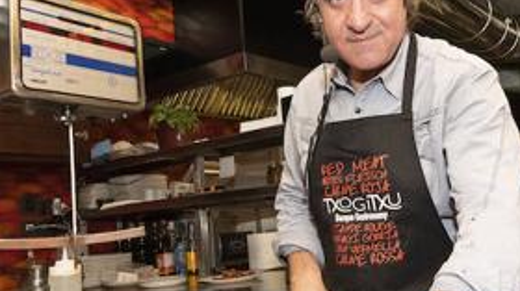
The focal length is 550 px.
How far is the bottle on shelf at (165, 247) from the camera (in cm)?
360.2
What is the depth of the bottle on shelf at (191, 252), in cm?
328.9
